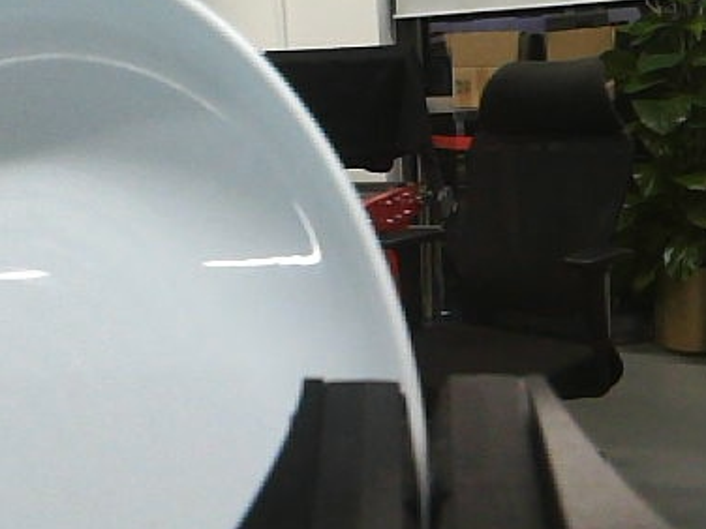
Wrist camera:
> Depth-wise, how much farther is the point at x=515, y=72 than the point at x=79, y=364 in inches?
approximately 81.3 inches
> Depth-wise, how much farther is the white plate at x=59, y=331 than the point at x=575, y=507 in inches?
approximately 3.6 inches
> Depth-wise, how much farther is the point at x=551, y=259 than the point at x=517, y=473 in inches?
approximately 83.9 inches
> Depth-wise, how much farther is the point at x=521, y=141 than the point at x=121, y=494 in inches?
approximately 83.5 inches
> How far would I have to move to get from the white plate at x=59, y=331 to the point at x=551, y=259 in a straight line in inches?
approximately 83.4 inches
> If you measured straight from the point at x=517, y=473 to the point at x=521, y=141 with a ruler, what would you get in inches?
approximately 88.7 inches
